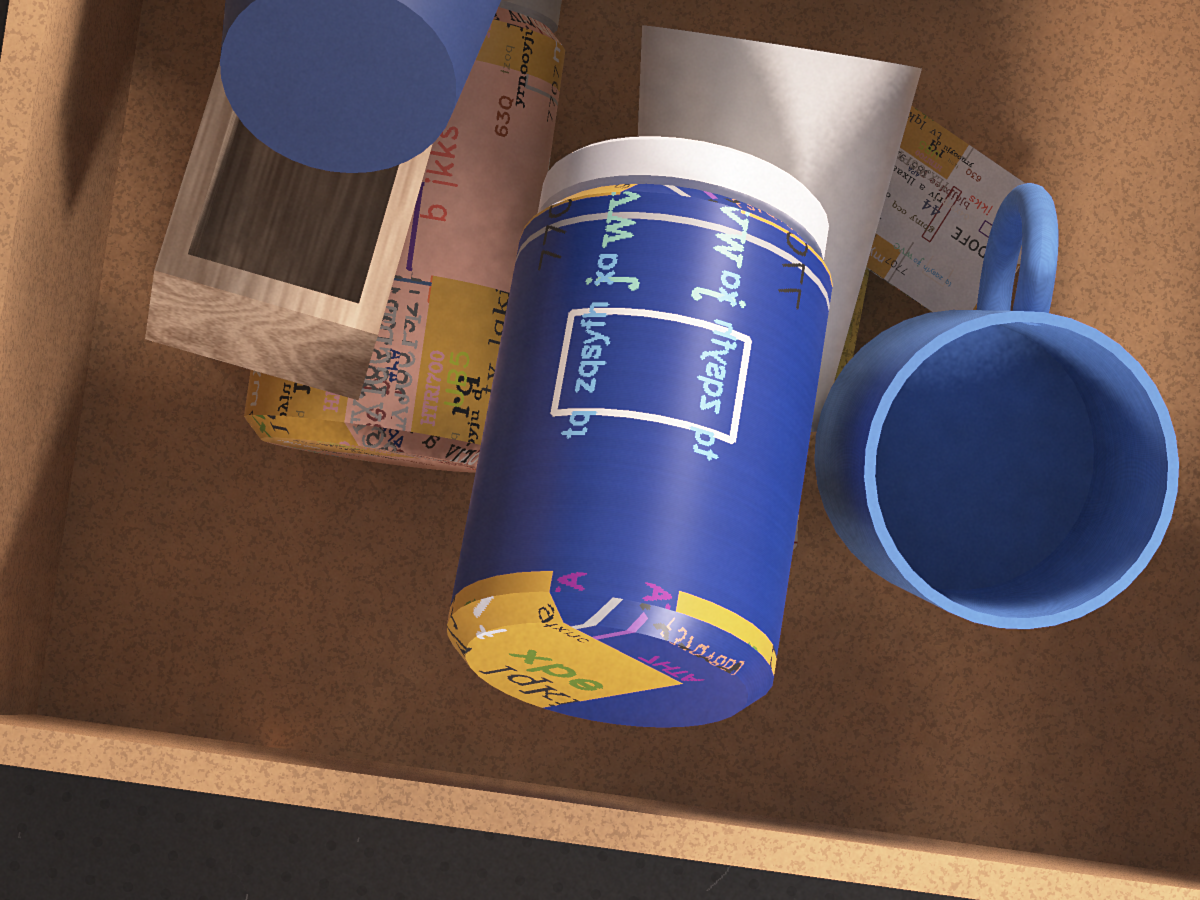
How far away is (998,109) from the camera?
1.152m

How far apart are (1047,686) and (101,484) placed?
308 mm

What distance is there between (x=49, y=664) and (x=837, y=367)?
0.271 meters

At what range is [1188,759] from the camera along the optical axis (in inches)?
44.77

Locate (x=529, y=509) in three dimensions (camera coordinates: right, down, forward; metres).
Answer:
(-0.018, 0.015, 0.931)

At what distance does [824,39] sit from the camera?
45.41 inches

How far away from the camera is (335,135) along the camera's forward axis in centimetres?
94.5

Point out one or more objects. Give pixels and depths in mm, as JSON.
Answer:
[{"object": "jar", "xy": [646, 436], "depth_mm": 931}]

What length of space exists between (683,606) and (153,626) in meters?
0.277

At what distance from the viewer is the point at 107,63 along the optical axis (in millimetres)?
1100

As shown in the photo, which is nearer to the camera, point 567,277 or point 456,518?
point 567,277

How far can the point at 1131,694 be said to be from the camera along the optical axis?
1.139m

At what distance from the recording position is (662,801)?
113.3cm

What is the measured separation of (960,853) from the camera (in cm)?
100.4

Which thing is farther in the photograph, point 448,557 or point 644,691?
point 448,557

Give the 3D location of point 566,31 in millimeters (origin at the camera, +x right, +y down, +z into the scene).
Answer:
(-11, -135, 1154)

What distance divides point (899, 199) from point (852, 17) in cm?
7.2

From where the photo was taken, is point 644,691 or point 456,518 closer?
point 644,691
